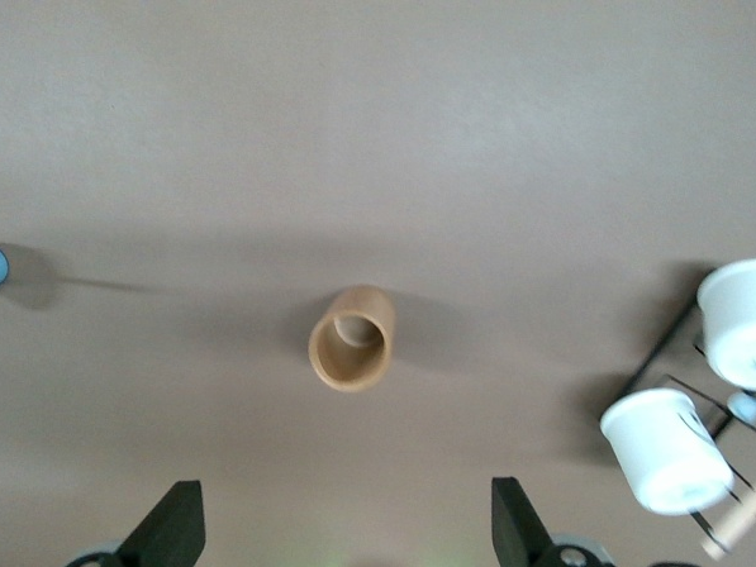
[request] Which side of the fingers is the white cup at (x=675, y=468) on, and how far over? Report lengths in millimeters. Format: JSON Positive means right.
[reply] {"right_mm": 279}
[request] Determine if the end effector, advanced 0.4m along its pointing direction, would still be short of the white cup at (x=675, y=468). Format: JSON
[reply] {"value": false}
